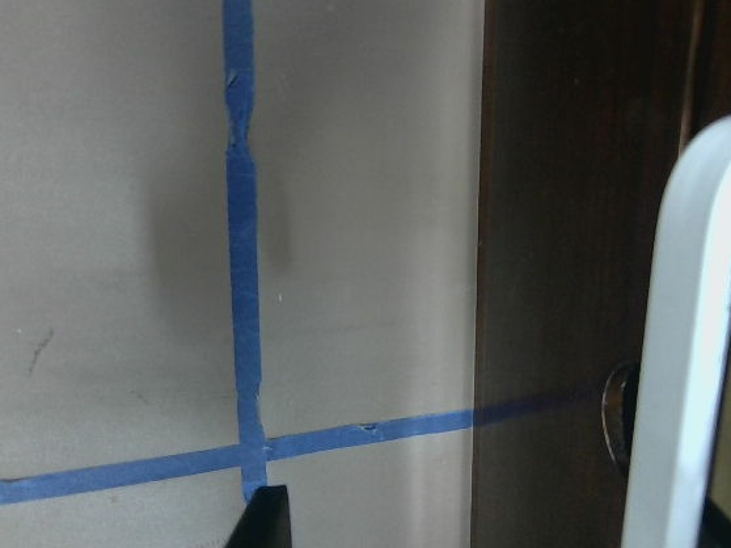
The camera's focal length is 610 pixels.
**Question:** Teleop question: on the wrist feed, do I drive up or down to aim at the metal handle located at column 694, row 355?
**Answer:** up

**Question:** does the gripper need to shift left to line up with the metal handle located at column 694, row 355
Answer yes or no.
**Answer:** no

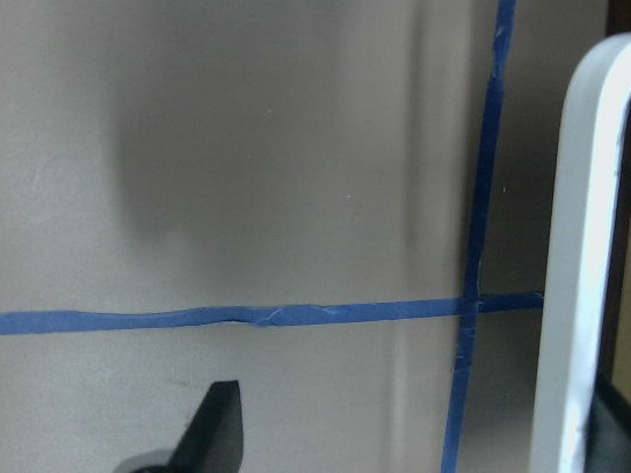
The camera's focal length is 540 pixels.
**Question:** Teleop question: on the wrist feed, do I drive up or down to aim at the metal handle located at column 577, row 266?
**Answer:** up

**Question:** does the gripper need to shift left to line up with the metal handle located at column 577, row 266
Answer yes or no.
**Answer:** no

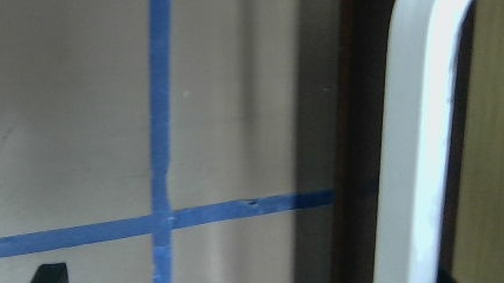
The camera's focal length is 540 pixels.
**Question:** Teleop question: on the wrist feed, do I drive up or down to aim at the metal handle located at column 422, row 145?
**Answer:** up

**Question:** does the gripper need to shift left to line up with the metal handle located at column 422, row 145
Answer yes or no.
**Answer:** no

